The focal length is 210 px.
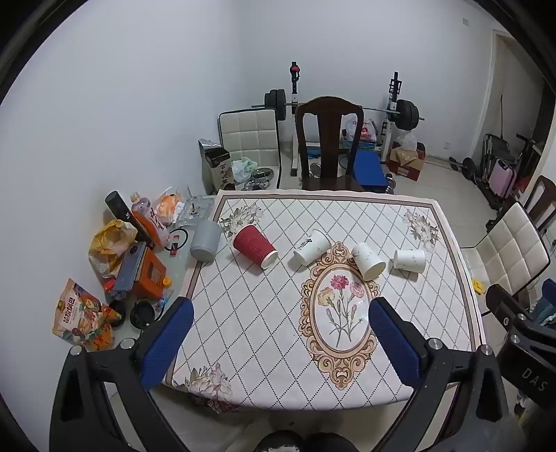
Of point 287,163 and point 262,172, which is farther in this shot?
point 287,163

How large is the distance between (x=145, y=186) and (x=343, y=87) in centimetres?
207.4

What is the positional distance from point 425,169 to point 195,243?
8.812 feet

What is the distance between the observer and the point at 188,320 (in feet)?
0.340

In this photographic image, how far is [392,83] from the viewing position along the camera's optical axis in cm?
143.4

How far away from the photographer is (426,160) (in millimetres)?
2190

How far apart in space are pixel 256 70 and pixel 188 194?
1.745 meters

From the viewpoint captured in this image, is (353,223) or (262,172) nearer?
(353,223)

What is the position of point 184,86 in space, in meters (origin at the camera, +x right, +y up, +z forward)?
(-0.473, 0.743, 0.792)

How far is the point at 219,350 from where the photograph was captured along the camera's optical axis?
1.464ft

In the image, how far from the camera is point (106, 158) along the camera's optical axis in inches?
18.57

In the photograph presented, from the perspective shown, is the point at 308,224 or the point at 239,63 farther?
the point at 239,63

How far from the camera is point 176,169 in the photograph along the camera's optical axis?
2.934 feet

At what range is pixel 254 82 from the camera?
1778mm

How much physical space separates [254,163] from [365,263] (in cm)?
109.2

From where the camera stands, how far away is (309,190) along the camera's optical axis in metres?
1.313

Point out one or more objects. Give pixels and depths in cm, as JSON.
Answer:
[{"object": "table", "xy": [451, 313], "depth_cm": 43.1}, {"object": "grey cup", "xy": [206, 244], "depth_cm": 57.2}, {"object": "red cup", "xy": [254, 246], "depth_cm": 55.6}]

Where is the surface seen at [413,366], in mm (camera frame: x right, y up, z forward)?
(55, -54, 62)
